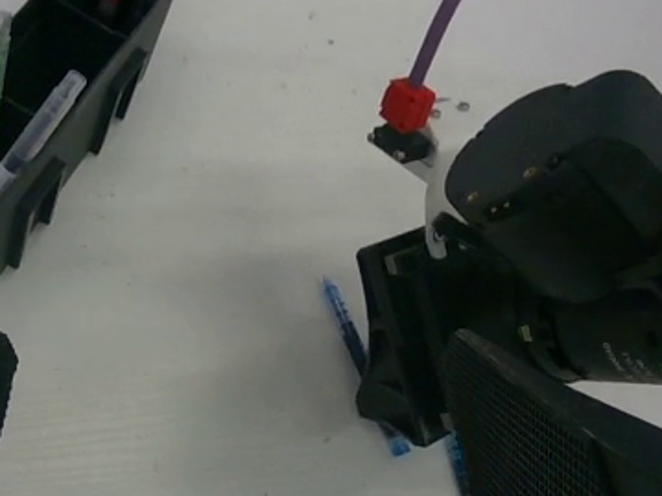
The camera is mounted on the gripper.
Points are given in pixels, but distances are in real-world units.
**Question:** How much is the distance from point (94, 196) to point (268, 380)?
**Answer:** Looks like 15.0 centimetres.

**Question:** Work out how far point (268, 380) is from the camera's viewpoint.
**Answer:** Its depth is about 41.6 centimetres.

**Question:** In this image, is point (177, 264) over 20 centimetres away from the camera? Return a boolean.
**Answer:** True

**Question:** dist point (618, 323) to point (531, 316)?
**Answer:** About 3.8 centimetres, straight-line.

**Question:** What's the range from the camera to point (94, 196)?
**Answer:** Around 41.9 centimetres.

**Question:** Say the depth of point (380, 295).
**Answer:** 34.9 centimetres.

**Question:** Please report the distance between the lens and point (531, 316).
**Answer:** The depth is 30.0 centimetres.

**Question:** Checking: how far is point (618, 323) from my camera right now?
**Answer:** Roughly 26.9 centimetres from the viewpoint.

